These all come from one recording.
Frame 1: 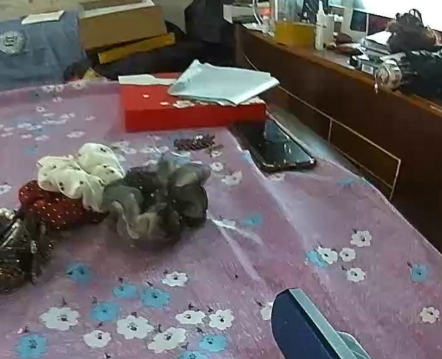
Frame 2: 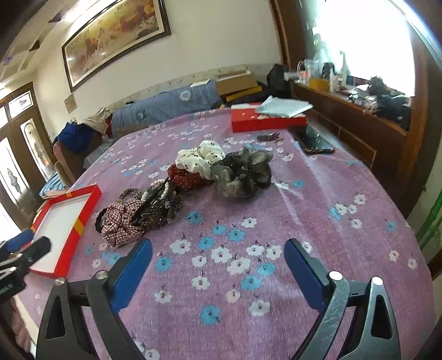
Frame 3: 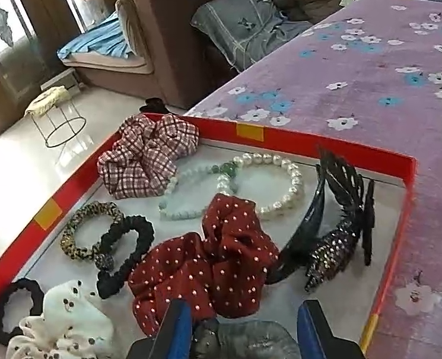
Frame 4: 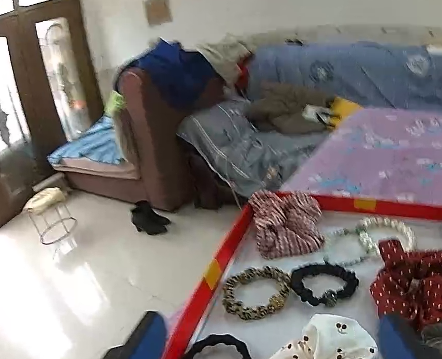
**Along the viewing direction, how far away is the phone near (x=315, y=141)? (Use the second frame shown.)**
0.360 meters

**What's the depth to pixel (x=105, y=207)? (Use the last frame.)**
2.393 meters

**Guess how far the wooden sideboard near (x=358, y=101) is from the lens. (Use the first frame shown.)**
0.688 meters

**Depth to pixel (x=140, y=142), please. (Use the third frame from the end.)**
0.622 meters

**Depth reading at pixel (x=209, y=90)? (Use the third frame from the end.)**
1.469 meters

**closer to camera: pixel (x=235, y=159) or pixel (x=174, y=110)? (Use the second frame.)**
pixel (x=235, y=159)

